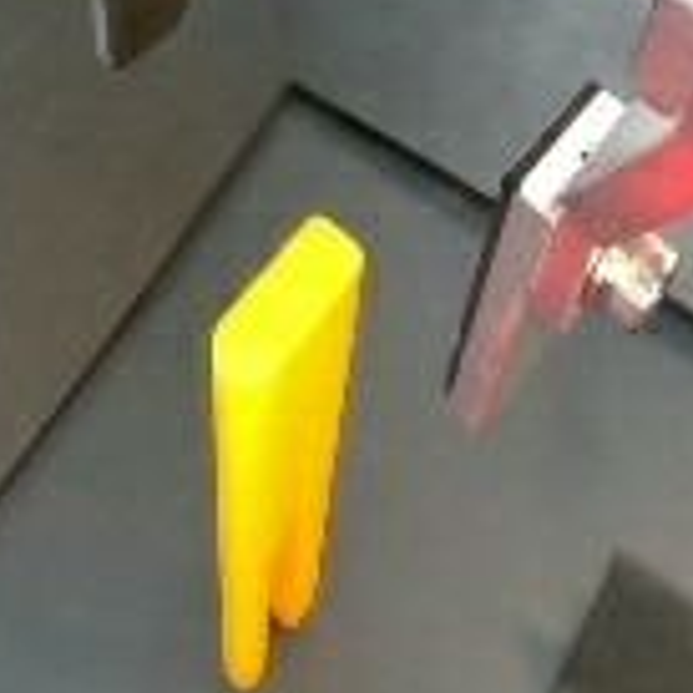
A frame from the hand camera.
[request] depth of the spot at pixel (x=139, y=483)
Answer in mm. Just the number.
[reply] 314
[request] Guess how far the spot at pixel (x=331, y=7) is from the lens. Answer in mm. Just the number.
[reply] 406
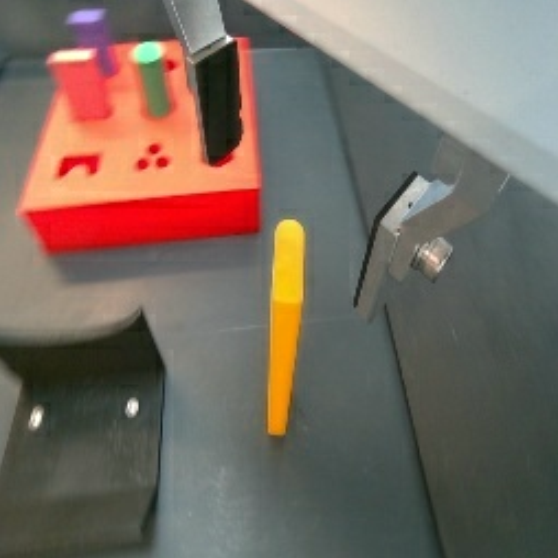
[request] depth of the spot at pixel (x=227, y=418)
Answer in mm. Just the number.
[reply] 286
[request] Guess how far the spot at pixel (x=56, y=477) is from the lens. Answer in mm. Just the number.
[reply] 252
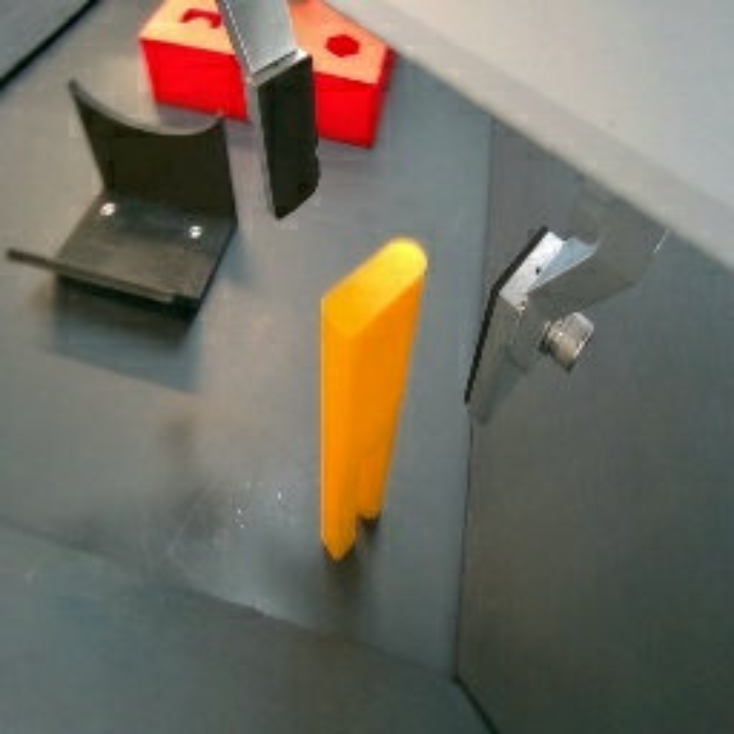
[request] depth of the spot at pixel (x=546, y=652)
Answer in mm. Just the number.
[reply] 196
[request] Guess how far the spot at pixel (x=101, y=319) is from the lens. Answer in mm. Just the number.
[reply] 323
